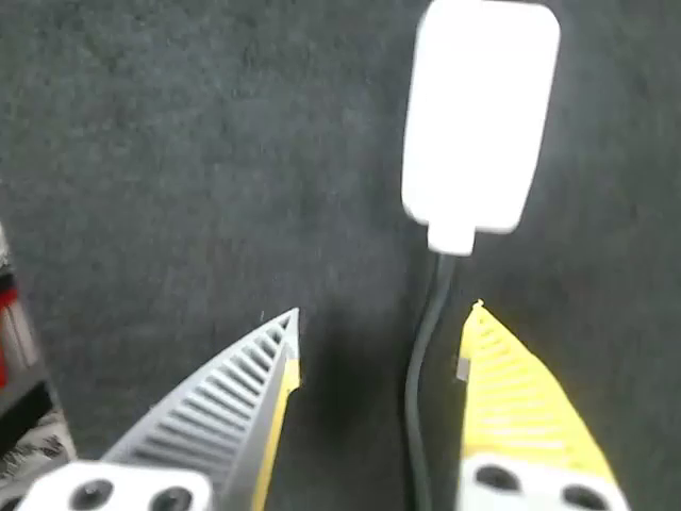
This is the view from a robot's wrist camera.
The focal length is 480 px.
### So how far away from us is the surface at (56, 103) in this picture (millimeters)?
133

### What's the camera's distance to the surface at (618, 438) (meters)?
0.157

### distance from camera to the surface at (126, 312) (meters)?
0.148

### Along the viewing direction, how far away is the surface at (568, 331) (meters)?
0.148

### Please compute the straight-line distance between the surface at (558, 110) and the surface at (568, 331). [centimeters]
6.6

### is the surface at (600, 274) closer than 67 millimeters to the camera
Nope

